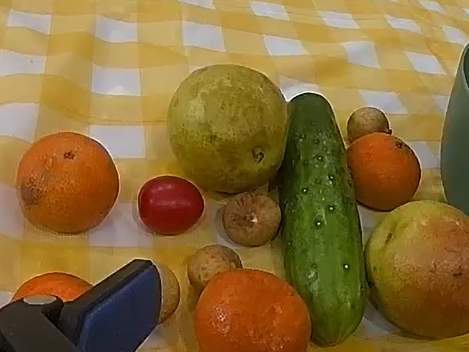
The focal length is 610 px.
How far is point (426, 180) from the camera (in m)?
0.38
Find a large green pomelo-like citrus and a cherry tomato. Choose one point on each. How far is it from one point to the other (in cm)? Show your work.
Large green pomelo-like citrus: pixel (226, 128), depth ≈ 27.9 cm
Cherry tomato: pixel (171, 204), depth ≈ 27.6 cm
Difference across the image ≈ 4.4 cm
Depth difference = 27.9 - 27.6 = 0.3 cm
Total distance = √(difference across the image² + depth difference²) = √(4.4² + 0.3²) = 4.4 cm
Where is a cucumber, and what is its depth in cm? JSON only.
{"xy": [320, 218], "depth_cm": 27.8}
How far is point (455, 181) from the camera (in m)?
0.33
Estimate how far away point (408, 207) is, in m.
0.28
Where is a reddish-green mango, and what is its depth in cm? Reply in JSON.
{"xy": [431, 268], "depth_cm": 25.4}
